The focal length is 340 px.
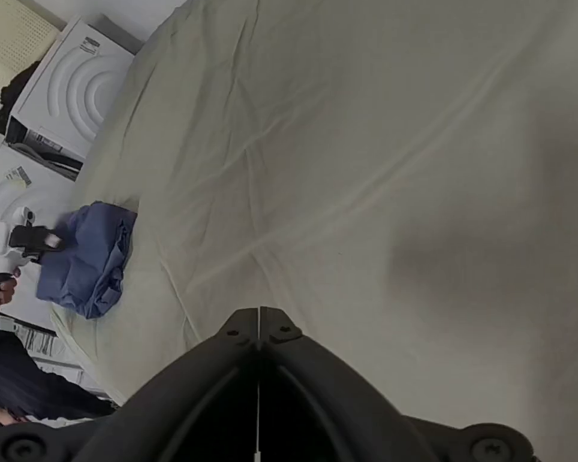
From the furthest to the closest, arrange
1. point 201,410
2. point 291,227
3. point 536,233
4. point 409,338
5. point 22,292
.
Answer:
point 22,292, point 291,227, point 409,338, point 536,233, point 201,410

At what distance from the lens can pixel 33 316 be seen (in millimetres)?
964

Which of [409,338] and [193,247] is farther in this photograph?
[193,247]

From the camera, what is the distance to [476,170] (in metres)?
0.172

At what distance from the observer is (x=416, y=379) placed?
0.162 m

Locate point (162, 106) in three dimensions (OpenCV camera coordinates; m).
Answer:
(-0.247, -0.238, 0.597)

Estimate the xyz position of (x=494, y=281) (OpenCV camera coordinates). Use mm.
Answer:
(102, 29, 151)

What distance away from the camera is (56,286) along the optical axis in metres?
0.466

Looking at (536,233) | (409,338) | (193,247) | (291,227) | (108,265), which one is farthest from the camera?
(108,265)

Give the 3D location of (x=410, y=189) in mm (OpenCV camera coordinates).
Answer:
(74, -23, 199)

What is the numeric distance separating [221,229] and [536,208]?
25.6cm

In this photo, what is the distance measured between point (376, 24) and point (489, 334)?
0.263 metres

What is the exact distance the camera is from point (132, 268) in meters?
0.427

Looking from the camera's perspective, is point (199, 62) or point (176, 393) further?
point (199, 62)

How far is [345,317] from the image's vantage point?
0.665 feet

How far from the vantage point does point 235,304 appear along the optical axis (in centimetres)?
27.1

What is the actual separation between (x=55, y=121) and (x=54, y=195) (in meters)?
0.283

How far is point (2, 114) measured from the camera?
1071 millimetres

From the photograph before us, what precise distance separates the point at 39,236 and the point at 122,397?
1.037ft

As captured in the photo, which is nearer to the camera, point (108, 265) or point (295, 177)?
point (295, 177)

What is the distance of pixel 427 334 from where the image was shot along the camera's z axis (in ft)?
0.547

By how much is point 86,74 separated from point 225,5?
0.890 meters

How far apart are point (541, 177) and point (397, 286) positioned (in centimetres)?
9.8
